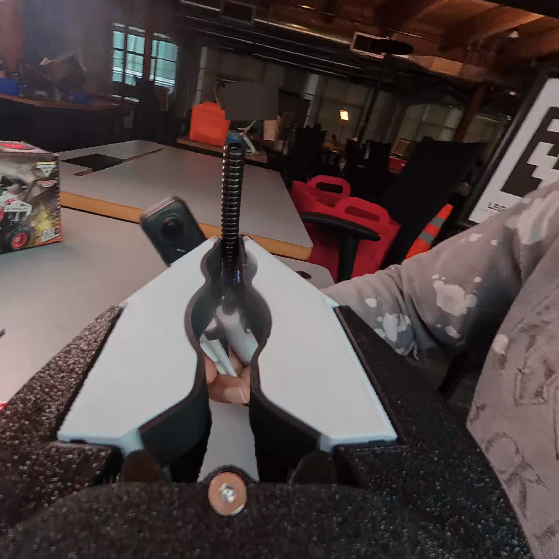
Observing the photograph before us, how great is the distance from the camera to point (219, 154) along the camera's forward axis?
2574 millimetres

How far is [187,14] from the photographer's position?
4667 mm

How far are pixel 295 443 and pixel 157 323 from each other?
45 millimetres

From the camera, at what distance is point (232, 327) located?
166 millimetres

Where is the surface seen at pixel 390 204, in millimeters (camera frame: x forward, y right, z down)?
(1366, 407, -286)

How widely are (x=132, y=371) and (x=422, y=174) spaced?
1337mm

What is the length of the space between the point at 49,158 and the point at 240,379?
45.6 cm

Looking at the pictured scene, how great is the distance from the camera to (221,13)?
189.84 inches

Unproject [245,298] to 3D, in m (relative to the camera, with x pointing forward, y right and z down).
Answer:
(0.152, -0.017, 0.009)

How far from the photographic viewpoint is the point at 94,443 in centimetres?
5.9

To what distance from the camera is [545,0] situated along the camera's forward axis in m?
3.481

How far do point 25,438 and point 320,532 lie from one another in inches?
2.10

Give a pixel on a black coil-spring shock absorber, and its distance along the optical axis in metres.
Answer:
(229, 205), 0.125 metres

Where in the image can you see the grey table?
(51, 309)

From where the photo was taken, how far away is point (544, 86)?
0.662m

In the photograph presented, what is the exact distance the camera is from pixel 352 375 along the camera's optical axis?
7.9 cm
